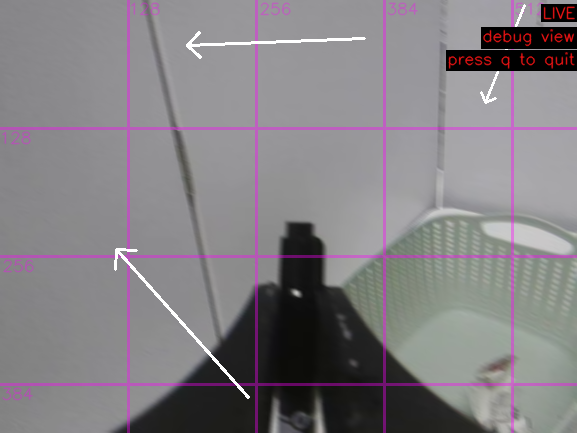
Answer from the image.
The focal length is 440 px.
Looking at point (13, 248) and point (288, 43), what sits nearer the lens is point (13, 248).
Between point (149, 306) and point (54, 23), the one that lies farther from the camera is point (149, 306).
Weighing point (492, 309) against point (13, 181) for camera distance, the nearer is point (13, 181).
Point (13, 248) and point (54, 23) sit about 13 cm from each other.
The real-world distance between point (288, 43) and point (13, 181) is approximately 24 cm.
